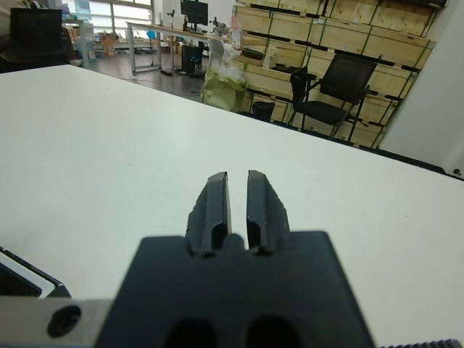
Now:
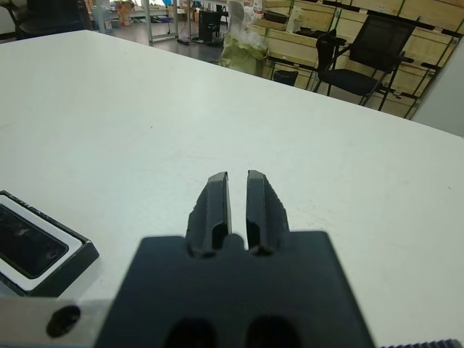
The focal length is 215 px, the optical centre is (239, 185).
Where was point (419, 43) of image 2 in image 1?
[382, 77]
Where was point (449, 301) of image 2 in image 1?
[406, 325]
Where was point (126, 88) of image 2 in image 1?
[107, 125]
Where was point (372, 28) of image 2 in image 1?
[339, 65]
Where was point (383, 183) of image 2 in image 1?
[347, 213]
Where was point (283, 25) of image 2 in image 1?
[259, 61]
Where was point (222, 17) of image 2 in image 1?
[204, 51]
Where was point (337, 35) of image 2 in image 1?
[308, 71]
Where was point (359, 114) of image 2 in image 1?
[326, 147]
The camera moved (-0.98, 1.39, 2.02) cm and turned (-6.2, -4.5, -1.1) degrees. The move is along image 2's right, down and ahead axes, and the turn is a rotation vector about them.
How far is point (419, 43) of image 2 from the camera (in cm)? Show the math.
Match in image 1: (382, 77)
Lens distortion: too large to triangulate
Estimated depth ≈ 192.8 cm
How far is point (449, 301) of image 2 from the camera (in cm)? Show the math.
Match in image 1: (406, 325)
Lens distortion: too large to triangulate
Estimated depth ≈ 17.9 cm
